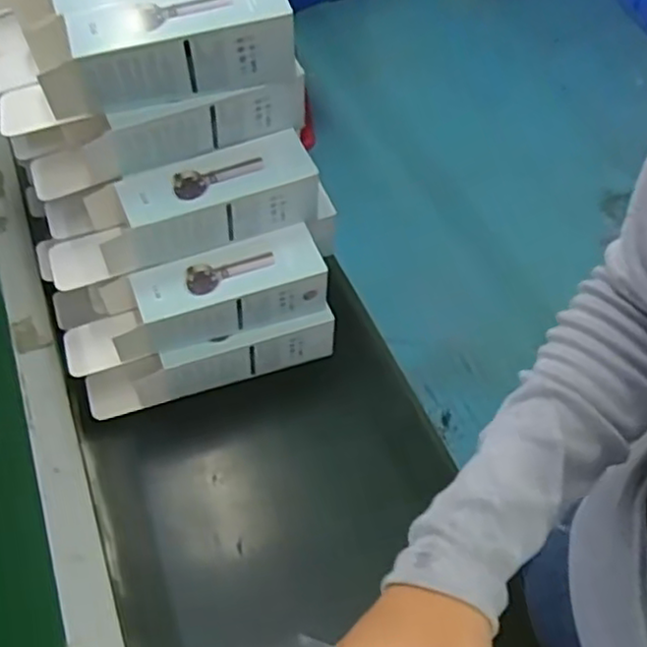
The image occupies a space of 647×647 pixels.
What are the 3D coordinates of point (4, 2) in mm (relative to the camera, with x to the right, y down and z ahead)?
(-279, -279, 621)

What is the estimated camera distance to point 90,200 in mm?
590

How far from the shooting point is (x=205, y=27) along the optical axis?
51.9cm

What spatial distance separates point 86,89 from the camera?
0.526 metres

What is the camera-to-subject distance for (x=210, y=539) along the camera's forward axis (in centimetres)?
57.7

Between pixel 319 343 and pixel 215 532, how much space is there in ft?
0.646

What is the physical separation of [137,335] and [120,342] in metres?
0.015

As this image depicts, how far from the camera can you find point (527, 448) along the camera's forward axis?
0.344 metres

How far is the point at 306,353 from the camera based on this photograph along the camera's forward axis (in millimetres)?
672

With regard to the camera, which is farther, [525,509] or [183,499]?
[183,499]

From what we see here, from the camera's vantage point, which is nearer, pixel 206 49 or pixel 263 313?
pixel 206 49

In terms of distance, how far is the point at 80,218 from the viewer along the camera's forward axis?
63.2 centimetres

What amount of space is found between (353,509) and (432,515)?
266 millimetres

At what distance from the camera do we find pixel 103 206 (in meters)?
0.603

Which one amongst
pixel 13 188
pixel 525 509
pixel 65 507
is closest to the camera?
pixel 525 509

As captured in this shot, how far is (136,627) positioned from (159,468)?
13.8 cm

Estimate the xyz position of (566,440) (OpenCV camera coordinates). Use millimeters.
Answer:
(120, 58, 347)

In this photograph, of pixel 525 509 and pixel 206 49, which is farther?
pixel 206 49

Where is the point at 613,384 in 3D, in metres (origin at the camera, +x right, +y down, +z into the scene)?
(0.150, 0.032, 0.364)

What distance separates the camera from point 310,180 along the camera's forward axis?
604 millimetres

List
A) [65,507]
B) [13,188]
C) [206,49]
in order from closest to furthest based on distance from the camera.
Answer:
[206,49], [65,507], [13,188]

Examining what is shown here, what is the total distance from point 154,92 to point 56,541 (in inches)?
14.53

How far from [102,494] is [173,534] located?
0.231 ft
